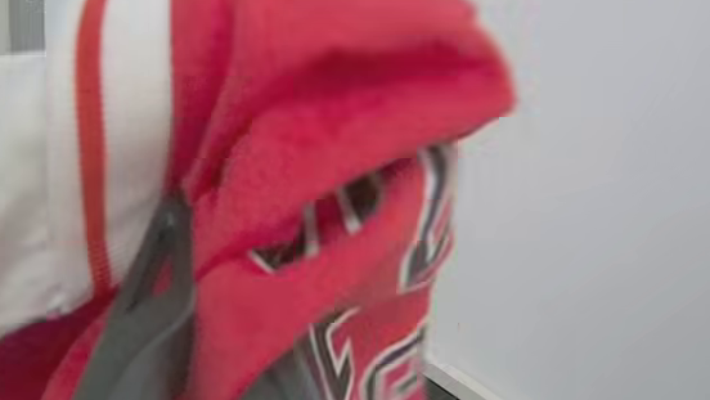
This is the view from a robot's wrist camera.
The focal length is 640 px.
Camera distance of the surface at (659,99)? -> 46.5cm
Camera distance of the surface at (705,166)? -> 46.3cm
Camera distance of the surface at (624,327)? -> 52.5cm
